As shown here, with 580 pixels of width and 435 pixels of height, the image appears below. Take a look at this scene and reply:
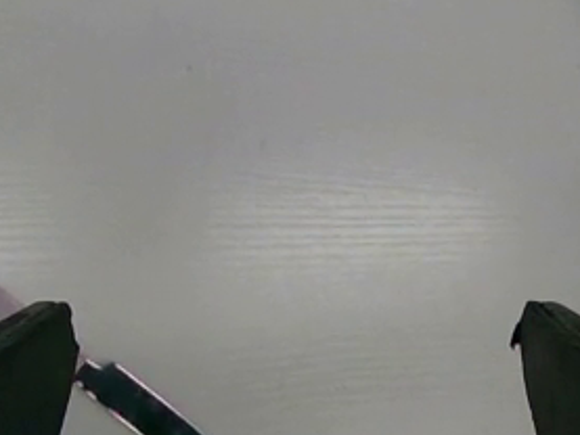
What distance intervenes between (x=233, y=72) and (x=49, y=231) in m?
0.114

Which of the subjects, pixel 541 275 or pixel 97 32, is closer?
pixel 97 32

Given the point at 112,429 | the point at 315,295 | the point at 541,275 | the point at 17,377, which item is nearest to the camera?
the point at 17,377

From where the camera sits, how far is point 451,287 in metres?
0.423

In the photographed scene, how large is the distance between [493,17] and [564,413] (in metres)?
0.359

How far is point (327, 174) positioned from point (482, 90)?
0.103 meters

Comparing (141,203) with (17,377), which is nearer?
(17,377)

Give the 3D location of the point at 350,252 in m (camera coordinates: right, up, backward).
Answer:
(0.030, -0.017, -0.407)

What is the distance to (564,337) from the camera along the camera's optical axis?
4.88 inches

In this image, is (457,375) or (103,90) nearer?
(103,90)

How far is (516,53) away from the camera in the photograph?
17.69 inches

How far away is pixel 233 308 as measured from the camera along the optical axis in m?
0.386

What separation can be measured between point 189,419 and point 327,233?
110mm

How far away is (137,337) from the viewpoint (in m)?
0.370

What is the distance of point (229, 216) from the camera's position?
1.278 feet

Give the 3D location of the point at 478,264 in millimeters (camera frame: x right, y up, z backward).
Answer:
(100, -25, -429)

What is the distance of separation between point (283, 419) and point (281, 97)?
0.510ft

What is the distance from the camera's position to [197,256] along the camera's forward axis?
1.256ft

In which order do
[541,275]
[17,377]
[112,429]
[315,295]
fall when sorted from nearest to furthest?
[17,377] → [112,429] → [315,295] → [541,275]

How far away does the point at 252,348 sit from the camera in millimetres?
387

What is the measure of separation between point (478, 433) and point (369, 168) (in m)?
0.149

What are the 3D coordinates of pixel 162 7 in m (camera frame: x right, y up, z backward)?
(-0.060, 0.099, -0.389)

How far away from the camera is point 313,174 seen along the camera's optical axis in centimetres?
40.5
